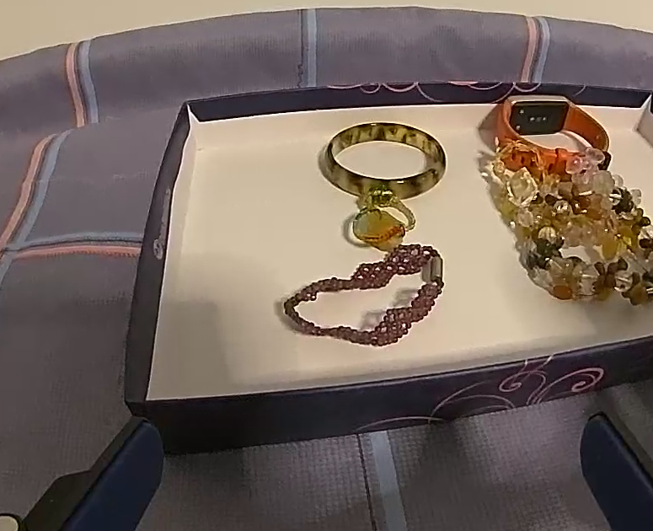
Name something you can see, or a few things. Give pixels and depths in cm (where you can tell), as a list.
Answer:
- orange watch [544,122]: 28.2 cm
- purple bead bracelet [363,299]
- mottled bangle [386,156]
- dark blue tray [452,394]: 14.7 cm
- small amber ring [377,226]

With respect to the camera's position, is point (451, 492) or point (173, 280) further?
point (173, 280)

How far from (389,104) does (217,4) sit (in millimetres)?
157

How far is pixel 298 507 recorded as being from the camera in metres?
0.143

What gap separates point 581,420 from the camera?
0.158m

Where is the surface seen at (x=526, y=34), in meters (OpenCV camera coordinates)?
(0.146, -0.174, 0.337)

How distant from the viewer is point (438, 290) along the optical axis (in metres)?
0.198

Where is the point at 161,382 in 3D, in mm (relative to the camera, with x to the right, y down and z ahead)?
(-59, 41, 174)

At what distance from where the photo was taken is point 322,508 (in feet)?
0.467

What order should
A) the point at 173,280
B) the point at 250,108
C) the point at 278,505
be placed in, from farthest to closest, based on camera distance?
the point at 250,108 > the point at 173,280 > the point at 278,505

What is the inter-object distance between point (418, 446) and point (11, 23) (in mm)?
397

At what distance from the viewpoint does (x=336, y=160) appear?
0.814ft

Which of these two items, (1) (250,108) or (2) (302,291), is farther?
(1) (250,108)

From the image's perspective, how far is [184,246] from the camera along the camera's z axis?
0.226 m

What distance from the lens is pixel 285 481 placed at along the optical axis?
149mm

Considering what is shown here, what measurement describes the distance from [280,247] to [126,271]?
0.069 meters

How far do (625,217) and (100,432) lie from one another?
9.29 inches

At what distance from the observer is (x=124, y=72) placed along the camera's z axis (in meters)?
0.330
